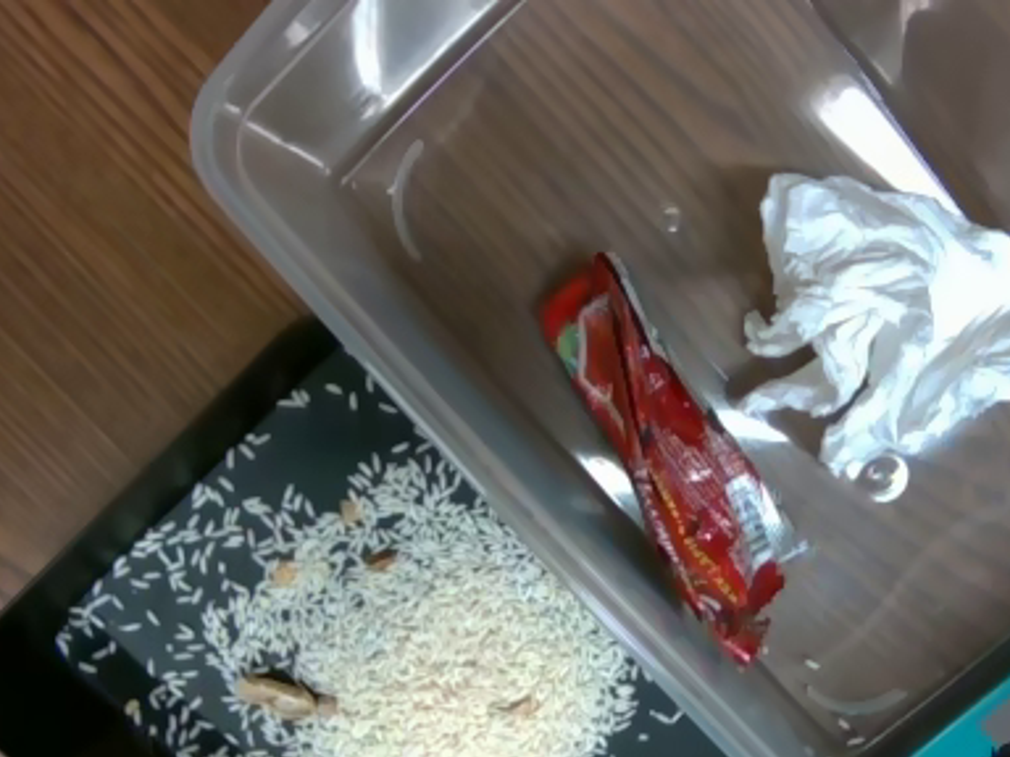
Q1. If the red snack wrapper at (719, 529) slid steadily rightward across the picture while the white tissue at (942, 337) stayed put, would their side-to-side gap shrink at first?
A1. yes

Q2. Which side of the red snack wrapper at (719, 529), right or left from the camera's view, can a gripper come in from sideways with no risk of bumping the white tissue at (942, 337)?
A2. left

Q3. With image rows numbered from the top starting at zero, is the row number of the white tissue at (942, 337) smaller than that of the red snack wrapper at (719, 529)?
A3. yes

